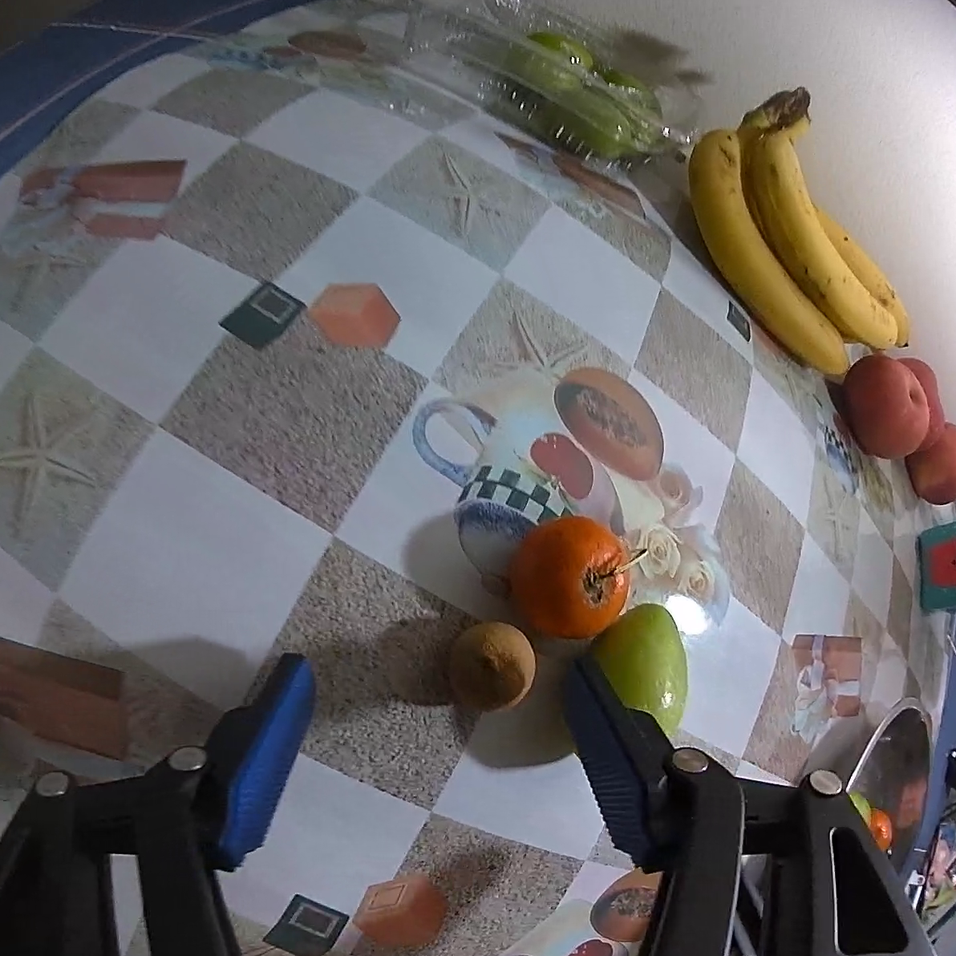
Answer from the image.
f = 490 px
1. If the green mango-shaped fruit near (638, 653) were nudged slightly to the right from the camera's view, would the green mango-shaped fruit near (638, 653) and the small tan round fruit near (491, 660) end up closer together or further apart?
further apart
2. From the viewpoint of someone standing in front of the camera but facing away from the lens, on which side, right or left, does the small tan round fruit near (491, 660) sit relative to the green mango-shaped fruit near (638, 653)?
left
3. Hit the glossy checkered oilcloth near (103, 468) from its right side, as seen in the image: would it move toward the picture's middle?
no
